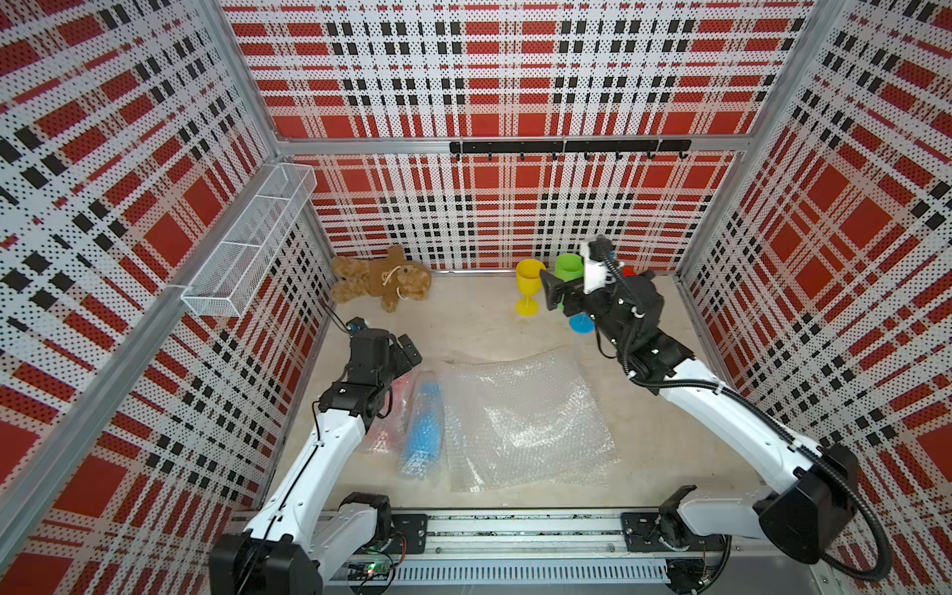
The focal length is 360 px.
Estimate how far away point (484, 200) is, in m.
1.078
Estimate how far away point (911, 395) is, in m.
0.587
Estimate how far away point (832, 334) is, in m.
0.727
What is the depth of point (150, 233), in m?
0.593
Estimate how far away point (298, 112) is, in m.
0.866
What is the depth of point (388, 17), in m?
0.725
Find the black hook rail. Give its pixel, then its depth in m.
(586, 147), 0.901 m
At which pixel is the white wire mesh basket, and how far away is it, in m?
(218, 284), 0.697 m
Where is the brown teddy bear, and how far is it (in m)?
(391, 278), 1.115 m
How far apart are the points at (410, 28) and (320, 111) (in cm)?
29.2
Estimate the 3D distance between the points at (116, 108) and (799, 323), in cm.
131.1
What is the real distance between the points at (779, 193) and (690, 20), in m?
0.434
